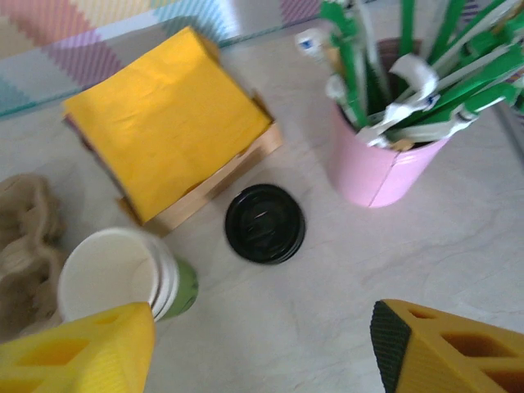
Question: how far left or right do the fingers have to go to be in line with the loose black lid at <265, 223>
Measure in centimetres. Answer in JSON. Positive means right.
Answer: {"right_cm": 0.6}

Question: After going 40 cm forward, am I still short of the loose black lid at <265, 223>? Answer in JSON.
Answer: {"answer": false}

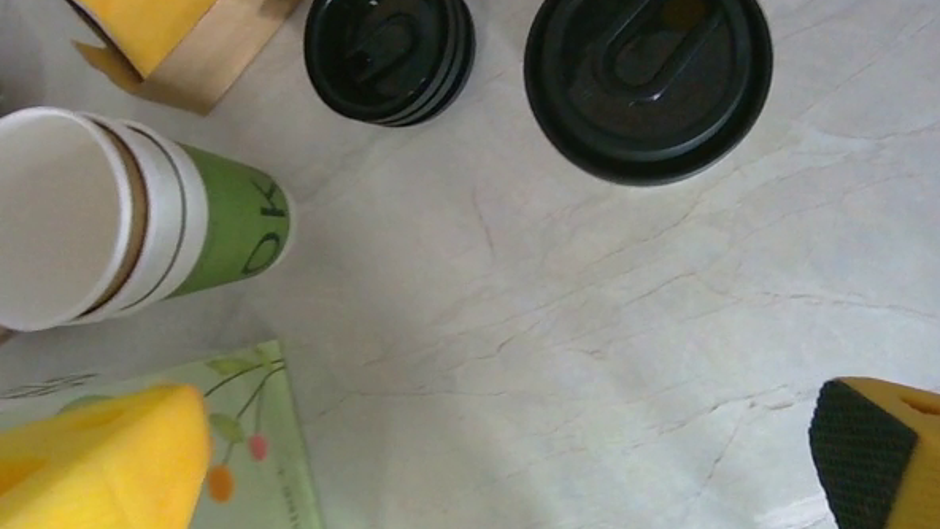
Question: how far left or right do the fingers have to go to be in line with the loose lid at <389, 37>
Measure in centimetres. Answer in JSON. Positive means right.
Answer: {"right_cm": -6.3}

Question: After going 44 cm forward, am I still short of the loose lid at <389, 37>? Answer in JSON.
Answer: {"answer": false}

